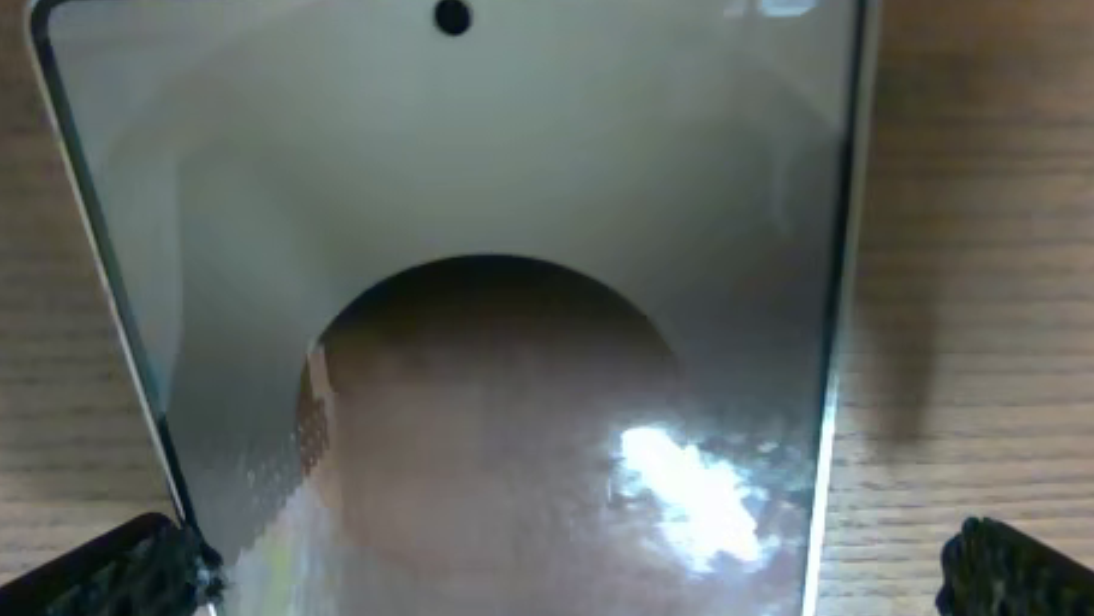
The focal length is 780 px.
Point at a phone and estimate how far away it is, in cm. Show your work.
Location: (465, 176)
Endpoints: (125, 348), (837, 326)
Size in the image = sqrt((837 - 125)^2 + (348 - 326)^2) = 712 px
Actual size: about 7.9 cm
Depth = focal length * actual size / size in the image = 780 * 7.9 / 712 = 8.7 cm
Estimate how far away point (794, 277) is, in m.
0.09
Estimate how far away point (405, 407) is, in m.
0.09
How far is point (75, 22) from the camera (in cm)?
7.3
